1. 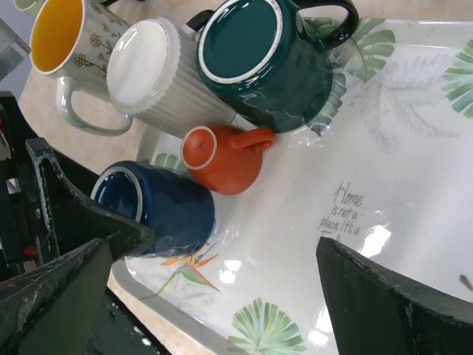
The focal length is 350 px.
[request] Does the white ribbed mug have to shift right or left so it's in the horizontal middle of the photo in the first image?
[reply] right
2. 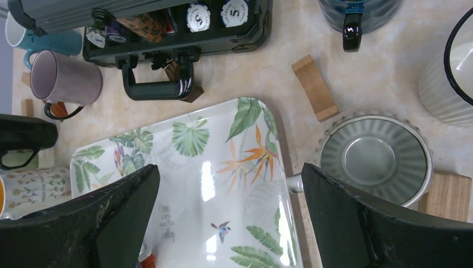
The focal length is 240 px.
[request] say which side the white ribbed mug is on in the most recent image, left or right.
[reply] right
